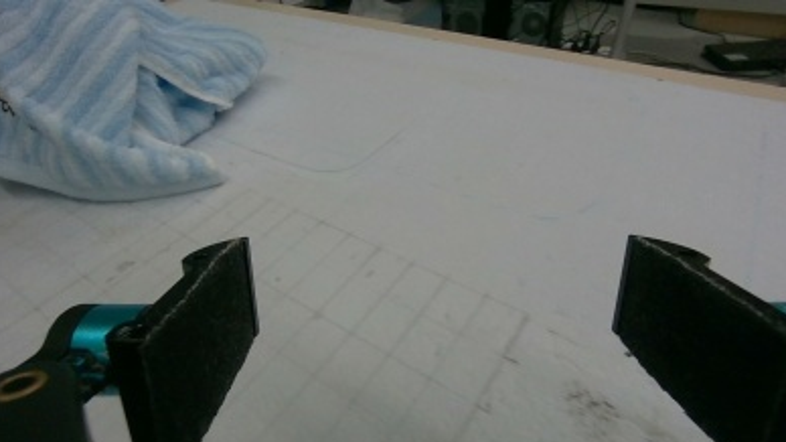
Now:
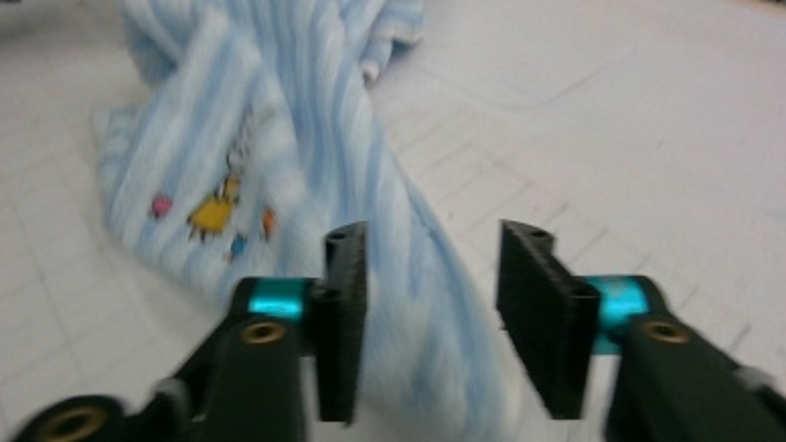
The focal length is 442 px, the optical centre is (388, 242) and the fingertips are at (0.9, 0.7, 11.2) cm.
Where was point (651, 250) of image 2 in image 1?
[450, 270]
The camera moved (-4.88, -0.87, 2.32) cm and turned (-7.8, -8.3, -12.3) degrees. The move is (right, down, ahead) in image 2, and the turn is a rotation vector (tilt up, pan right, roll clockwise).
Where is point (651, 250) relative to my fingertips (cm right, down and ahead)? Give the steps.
In image 1: (450, 270)
Lens distortion: small
Without the rotation = (450, 270) rotated by (7.8, 8.3, 12.3) degrees = (515, 230)
Disparity in x = 515 - 651 = -136 px
Pixels from centre = 515 - 388 = 127 px
Depth = (focal length × move right - pixels from centre × move ahead) / disparity = (442 × (-4.88) - 127 × 2.32) / (-136) = (-2156.96 - 294.64) / (-136) = -2451.6 / (-136) = 18.0 cm
Right of the camera = (x - centre x) × depth / focal length = (651 - 388) × 18.0 / 442 = 10.7 cm
Down from the camera = (y - centre y) × depth / focal length = (250 - 242) × 18.0 / 442 = 0.3 cm
Offset = (right, down, depth) - fingertips = (10.7, 0.3, 18.0) - (0.9, 0.7, 11.2) = (9.8, -0.4, 6.8) cm
Between the fingers? no
